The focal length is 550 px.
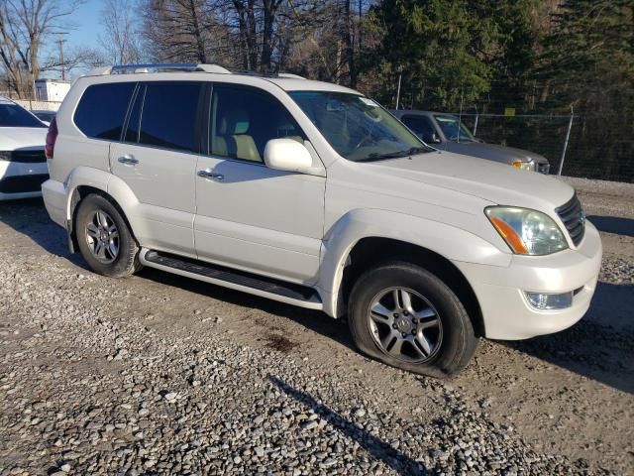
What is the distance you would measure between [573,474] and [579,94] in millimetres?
19239

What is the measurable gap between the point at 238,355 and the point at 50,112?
15.0 m

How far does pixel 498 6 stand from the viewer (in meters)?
20.7

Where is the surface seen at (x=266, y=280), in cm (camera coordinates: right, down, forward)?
(-39, 33, 423)

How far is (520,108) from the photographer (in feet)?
67.1

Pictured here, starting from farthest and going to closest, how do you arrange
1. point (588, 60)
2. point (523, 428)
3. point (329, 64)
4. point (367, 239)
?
point (329, 64), point (588, 60), point (367, 239), point (523, 428)

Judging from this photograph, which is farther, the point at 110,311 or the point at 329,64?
the point at 329,64

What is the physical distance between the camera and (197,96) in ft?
14.8

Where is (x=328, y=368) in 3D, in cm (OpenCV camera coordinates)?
(8, 89, 372)

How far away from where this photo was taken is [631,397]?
11.3 feet

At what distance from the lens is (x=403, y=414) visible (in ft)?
10.5

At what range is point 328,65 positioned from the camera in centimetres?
2494

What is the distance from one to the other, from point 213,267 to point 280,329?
31.0 inches

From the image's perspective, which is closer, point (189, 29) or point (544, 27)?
point (544, 27)

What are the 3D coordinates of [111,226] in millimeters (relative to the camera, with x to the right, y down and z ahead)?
(-1951, -108, 5184)

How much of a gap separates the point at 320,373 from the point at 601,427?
1.70 m

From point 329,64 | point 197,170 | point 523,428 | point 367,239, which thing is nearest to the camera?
point 523,428

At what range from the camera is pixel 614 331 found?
4.37 m

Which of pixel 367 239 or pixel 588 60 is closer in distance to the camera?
pixel 367 239

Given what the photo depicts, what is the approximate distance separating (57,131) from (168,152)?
64.9 inches

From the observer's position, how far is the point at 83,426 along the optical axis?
3.00 meters

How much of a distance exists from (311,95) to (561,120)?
15.7 meters

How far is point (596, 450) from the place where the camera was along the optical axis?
2910 millimetres
